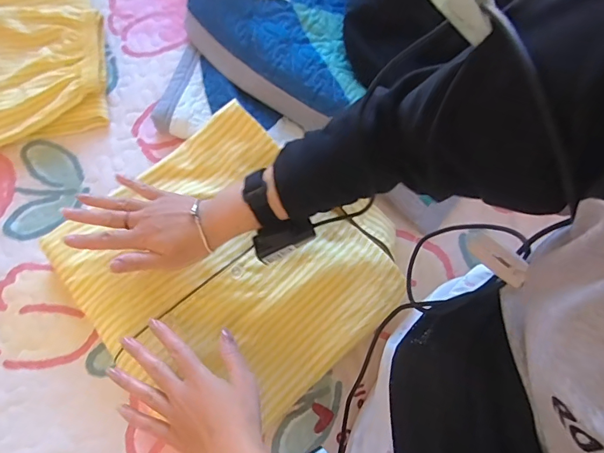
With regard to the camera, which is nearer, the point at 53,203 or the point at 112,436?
the point at 112,436

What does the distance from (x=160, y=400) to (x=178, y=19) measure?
543 mm

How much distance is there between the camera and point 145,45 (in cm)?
64.0

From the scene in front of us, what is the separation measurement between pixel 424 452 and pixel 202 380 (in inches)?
8.04

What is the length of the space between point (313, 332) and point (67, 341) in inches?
11.10

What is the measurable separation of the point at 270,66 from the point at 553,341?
469 millimetres

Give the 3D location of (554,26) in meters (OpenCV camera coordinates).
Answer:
(0.113, -0.090, 0.193)

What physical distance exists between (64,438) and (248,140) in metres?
0.391

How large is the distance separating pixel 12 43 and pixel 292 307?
53.5 cm

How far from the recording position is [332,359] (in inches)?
19.02

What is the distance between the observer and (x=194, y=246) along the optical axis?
44.6 centimetres

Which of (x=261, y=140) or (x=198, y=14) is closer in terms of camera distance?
(x=261, y=140)

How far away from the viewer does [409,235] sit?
1.840ft

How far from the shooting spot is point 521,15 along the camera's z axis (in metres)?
0.212

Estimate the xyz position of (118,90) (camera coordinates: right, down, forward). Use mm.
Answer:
(-260, -194, 612)

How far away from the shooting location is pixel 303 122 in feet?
1.886

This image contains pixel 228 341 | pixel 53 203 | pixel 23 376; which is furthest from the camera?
pixel 53 203

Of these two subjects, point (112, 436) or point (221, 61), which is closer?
point (112, 436)

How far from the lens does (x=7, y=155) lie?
22.24 inches

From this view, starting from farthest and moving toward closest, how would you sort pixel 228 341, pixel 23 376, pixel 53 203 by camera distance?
1. pixel 53 203
2. pixel 23 376
3. pixel 228 341

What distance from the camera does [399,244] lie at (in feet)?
1.817

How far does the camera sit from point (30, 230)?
21.15 inches

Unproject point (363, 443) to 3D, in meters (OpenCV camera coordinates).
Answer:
(0.063, 0.226, 0.448)
